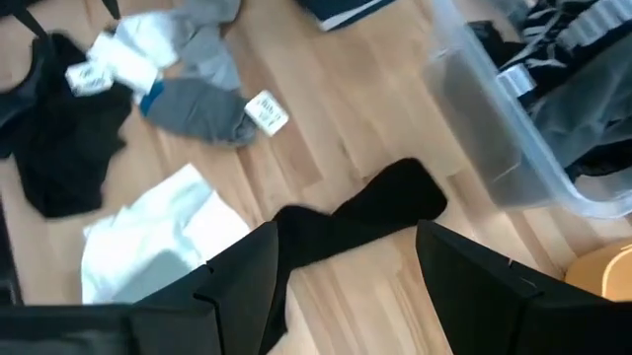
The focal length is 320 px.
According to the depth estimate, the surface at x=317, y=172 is forty-one centimetres from the camera.
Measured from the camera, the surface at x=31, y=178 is forty-one centimetres away.
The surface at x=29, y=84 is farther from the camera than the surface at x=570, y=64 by seventeen centimetres.
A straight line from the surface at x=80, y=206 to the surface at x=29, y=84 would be nineteen centimetres long.
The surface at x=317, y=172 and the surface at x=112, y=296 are twenty-eight centimetres apart.
